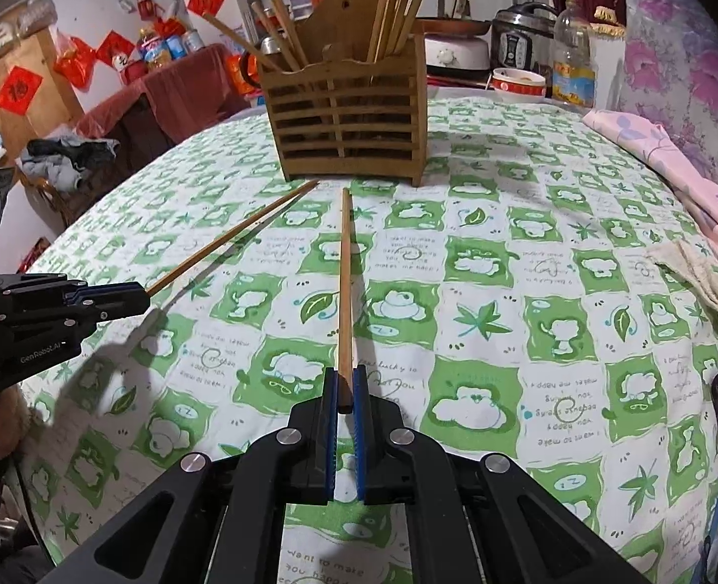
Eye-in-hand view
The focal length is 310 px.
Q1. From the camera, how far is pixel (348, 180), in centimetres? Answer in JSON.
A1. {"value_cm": 27.8}

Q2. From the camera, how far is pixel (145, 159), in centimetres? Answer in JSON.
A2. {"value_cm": 176.2}

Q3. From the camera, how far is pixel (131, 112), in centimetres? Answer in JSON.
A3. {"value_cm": 121.7}

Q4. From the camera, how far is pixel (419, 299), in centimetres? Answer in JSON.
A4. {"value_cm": 16.8}

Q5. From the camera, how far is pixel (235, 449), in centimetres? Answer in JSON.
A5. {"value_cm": 11.8}

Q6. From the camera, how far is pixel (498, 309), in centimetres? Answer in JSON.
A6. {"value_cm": 15.5}

